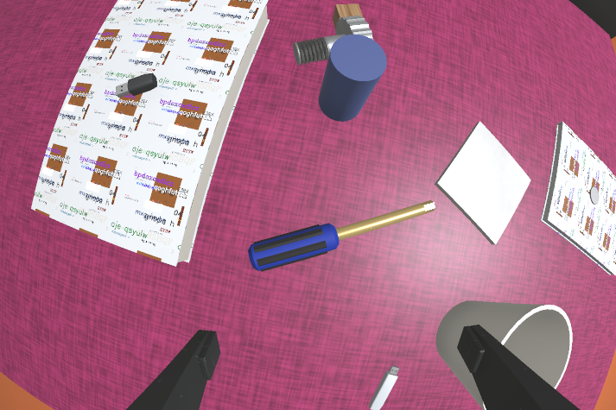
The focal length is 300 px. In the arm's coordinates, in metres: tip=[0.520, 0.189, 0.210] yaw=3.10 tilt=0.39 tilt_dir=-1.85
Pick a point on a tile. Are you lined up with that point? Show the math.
Tile: at (484, 182)
Going straight down, the gripper lands at: (311, 283)
Error right in the image ≈ 0.153 m
Error up in the image ≈ 0.080 m
Image right, in the arm's axes = (cos(yaw), sin(yaw)) = (cos(3.10), sin(3.10)) = (-0.999, 0.042)
Image up, in the arm's axes = (-sin(yaw), cos(yaw)) = (-0.042, -0.999)
Move = error right × image right + error up × image up = 0.153 × (-0.999, 0.042) + 0.080 × (-0.042, -0.999) = (-0.156, -0.073) m
Goal = tip + move = (0.520, 0.189) + (-0.156, -0.073) = (0.364, 0.116) m
Length of the move = √((-0.156)² + (-0.073)²) = 0.172 m
Lined up (within 0.02 m)? 0.172 ≥ 0.02, so no
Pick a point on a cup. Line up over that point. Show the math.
Cup: at (527, 342)
Going straight down, the gripper lands at: (311, 283)
Error right in the image ≈ 0.171 m
Error up in the image ≈ -0.055 m
Image right, in the arm's axes = (cos(yaw), sin(yaw)) = (cos(3.10), sin(3.10)) = (-0.999, 0.042)
Image up, in the arm's axes = (-sin(yaw), cos(yaw)) = (-0.042, -0.999)
Move = error right × image right + error up × image up = 0.171 × (-0.999, 0.042) + (-0.055) × (-0.042, -0.999) = (-0.169, 0.062) m
Goal = tip + move = (0.520, 0.189) + (-0.169, 0.062) = (0.351, 0.251) m
Length of the move = √((-0.169)² + 0.062²) = 0.180 m
Lined up to begin with (within 0.02 m)? 0.180 ≥ 0.02, so no
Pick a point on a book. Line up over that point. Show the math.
Book: at (155, 135)
Going straight down, the gripper lands at: (311, 283)
Error right in the image ≈ -0.117 m
Error up in the image ≈ 0.107 m
Image right, in the arm's axes = (cos(yaw), sin(yaw)) = (cos(3.10), sin(3.10)) = (-0.999, 0.042)
Image up, in the arm's axes = (-sin(yaw), cos(yaw)) = (-0.042, -0.999)
Move = error right × image right + error up × image up = -0.117 × (-0.999, 0.042) + 0.107 × (-0.042, -0.999) = (0.112, -0.112) m
Goal = tip + move = (0.520, 0.189) + (0.112, -0.112) = (0.632, 0.077) m
Length of the move = √(0.112² + (-0.112)²) = 0.158 m
Lined up to begin with (within 0.02 m)? 0.158 ≥ 0.02, so no
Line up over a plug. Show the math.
Plug: at (384, 388)
Going straight down, the gripper lands at: (311, 283)
Error right in the image ≈ 0.060 m
Error up in the image ≈ -0.094 m
Image right, in the arm's axes = (cos(yaw), sin(yaw)) = (cos(3.10), sin(3.10)) = (-0.999, 0.042)
Image up, in the arm's axes = (-sin(yaw), cos(yaw)) = (-0.042, -0.999)
Move = error right × image right + error up × image up = 0.060 × (-0.999, 0.042) + (-0.094) × (-0.042, -0.999) = (-0.056, 0.096) m
Goal = tip + move = (0.520, 0.189) + (-0.056, 0.096) = (0.464, 0.285) m
Length of the move = √((-0.056)² + 0.096²) = 0.111 m
Lined up to begin with (within 0.02 m)? 0.111 ≥ 0.02, so no
